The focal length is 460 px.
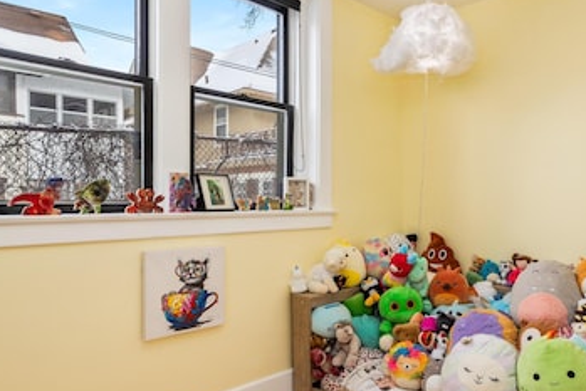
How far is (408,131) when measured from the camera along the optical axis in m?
3.41

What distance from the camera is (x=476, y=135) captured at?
300cm

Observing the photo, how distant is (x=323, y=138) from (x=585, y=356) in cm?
182

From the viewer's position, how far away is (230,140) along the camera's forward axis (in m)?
2.67

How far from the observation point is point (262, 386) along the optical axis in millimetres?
2519

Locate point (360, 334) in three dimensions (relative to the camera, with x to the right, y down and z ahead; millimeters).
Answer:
(394, 797, 2601)

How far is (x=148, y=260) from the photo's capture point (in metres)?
2.15

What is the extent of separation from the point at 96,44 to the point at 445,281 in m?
2.22

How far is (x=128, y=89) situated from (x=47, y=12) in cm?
42

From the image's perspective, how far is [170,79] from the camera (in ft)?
7.64

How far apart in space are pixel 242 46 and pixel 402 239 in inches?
60.7

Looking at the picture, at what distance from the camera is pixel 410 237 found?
131 inches

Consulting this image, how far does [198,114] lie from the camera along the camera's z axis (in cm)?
253

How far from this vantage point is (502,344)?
191 cm

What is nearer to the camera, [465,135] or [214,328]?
[214,328]

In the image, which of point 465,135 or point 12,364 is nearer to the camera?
point 12,364

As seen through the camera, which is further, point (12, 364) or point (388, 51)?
point (388, 51)

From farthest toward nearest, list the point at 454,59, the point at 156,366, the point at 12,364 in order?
the point at 454,59, the point at 156,366, the point at 12,364

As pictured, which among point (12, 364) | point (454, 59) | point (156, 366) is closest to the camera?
point (12, 364)

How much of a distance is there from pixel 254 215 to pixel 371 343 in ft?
3.24

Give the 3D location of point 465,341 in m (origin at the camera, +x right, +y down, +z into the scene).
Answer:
(0.79, 0.66, 2.01)

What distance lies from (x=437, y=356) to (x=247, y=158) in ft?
4.92

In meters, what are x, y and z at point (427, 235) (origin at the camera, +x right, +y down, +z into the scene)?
(1.00, 0.30, 3.31)
